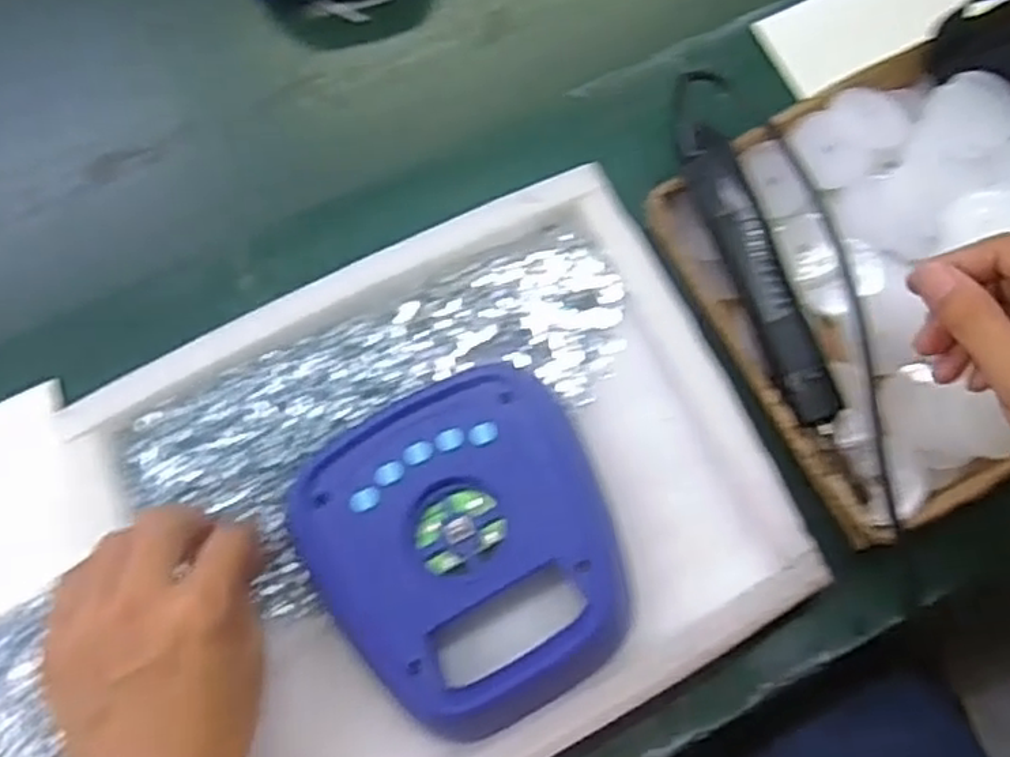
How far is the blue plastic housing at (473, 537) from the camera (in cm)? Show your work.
Opposite edges: (390, 406), (550, 701)
Physical size parallel to the image plane ≈ 18.0 cm
Size in pixels = √((550 - 390)² + (701 - 406)²) = 336 px
Focal length ≈ 850 px
Depth = focal length × physical size / size in pixels = 850 × 18.0 / 336 = 45.5 cm
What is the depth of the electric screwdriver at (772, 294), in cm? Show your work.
Opposite edges: (693, 133), (825, 426)
Physical size parallel to the image plane ≈ 19.2 cm
Size in pixels = √((825 - 693)² + (426 - 133)²) = 321 px
Depth = focal length × physical size / size in pixels = 850 × 19.2 / 321 = 50.8 cm
